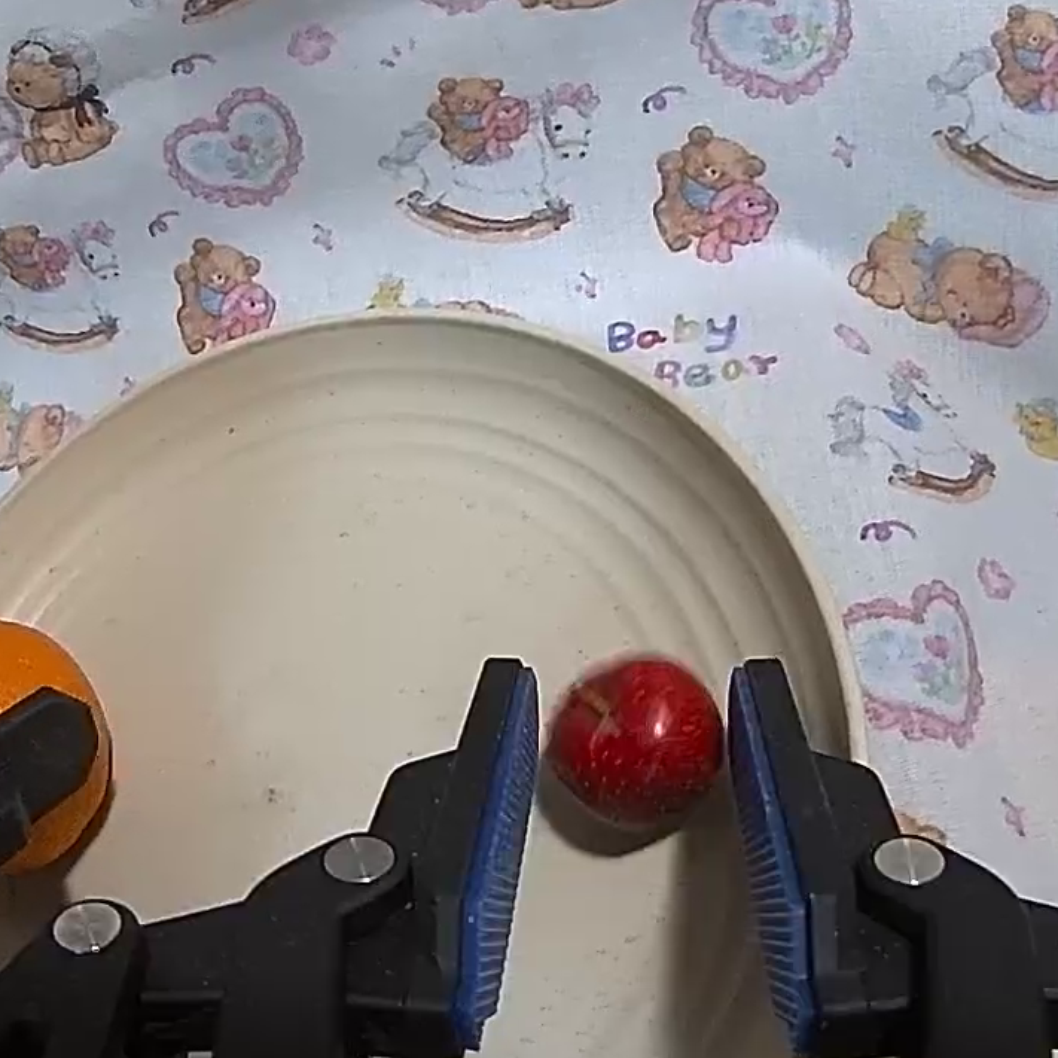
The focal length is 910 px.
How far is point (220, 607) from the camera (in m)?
0.171
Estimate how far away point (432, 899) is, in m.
0.075
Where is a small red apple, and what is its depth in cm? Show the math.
Pixel: (637, 738)
Endpoints: (573, 686), (704, 796)
Size in pixels = √((704 − 573)² + (796 − 686)²) = 171 px
Actual size ≈ 2.5 cm
Distance = focal length × actual size / size in pixels = 910 × 2.5 / 171 = 13.3 cm
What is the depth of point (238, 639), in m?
0.167
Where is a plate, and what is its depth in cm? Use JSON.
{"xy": [337, 490], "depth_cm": 18.4}
